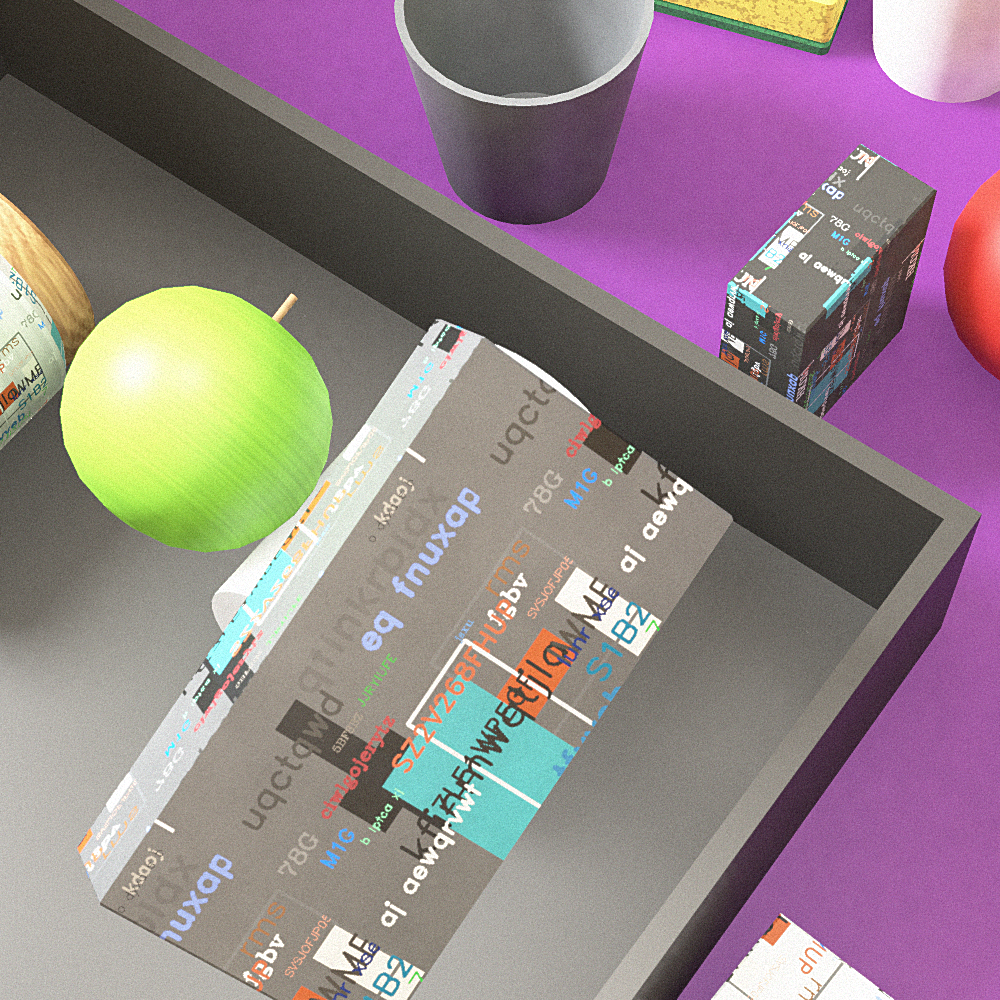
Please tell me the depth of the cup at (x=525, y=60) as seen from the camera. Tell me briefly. That's 779 millimeters.
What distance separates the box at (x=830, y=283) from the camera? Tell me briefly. 657 millimeters.
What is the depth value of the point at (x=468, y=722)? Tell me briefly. Roughly 553 millimeters.
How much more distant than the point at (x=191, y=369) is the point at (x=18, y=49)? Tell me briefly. The point at (x=18, y=49) is 185 millimeters farther back.
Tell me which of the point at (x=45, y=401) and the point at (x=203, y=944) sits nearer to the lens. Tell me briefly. The point at (x=203, y=944) is the nearer one.
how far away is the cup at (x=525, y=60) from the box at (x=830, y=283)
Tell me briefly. My estimate is 177 millimeters.
